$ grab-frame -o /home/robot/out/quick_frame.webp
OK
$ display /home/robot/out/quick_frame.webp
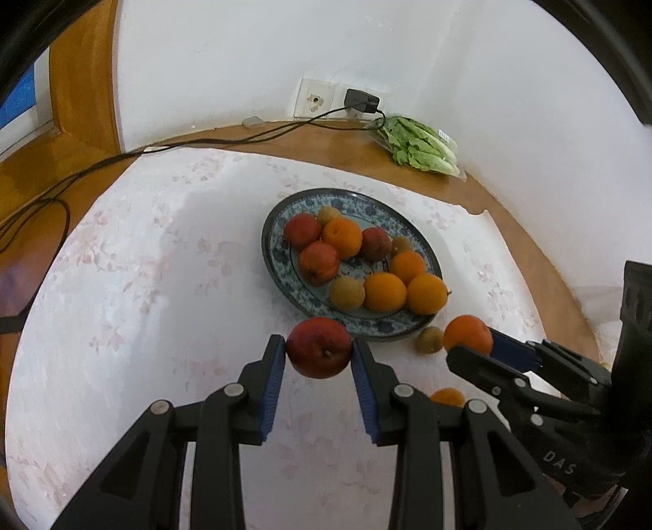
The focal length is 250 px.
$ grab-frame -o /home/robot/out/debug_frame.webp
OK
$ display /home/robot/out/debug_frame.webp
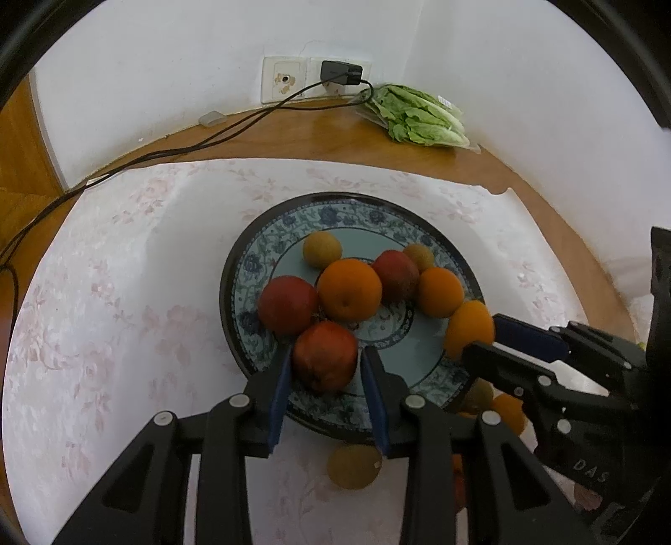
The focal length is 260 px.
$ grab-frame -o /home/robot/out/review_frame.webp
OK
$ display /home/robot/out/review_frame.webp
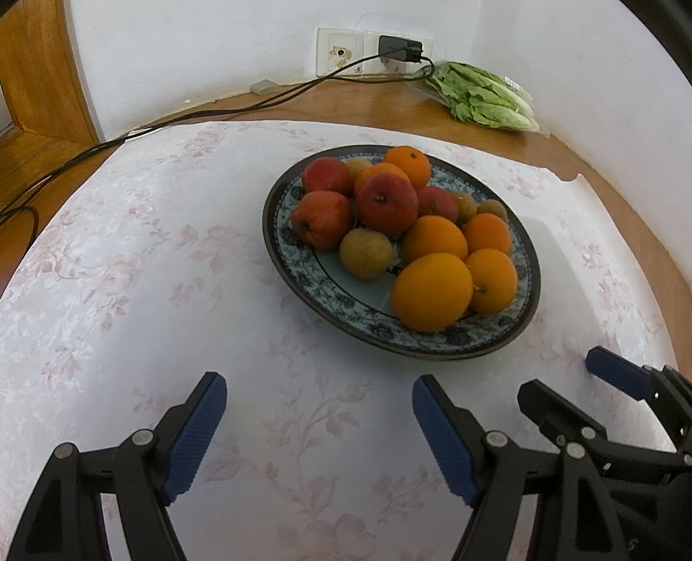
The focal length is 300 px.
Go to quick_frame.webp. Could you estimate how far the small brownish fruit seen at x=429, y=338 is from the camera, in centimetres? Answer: 18.5 cm.
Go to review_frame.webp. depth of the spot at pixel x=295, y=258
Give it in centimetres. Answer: 15.4 cm.
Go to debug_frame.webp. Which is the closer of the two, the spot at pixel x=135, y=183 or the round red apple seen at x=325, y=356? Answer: The round red apple seen at x=325, y=356.
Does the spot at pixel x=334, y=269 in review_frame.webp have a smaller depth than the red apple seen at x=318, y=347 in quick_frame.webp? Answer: No.
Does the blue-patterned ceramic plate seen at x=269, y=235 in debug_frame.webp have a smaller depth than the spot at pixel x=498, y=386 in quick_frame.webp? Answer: No.
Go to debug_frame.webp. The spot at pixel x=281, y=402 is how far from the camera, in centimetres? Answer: 8.6 cm.
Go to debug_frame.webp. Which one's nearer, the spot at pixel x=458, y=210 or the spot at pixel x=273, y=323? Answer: The spot at pixel x=273, y=323.
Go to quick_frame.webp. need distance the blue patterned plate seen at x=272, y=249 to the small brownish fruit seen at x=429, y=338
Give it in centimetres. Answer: 14.8 cm.
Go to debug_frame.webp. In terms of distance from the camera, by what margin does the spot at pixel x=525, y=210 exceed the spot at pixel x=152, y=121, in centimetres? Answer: 5.4 cm.
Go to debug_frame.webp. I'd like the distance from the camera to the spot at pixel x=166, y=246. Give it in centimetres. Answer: 16.5 cm.
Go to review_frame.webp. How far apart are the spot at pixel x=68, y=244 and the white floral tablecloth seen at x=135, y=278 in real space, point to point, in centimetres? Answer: 8.7 cm.
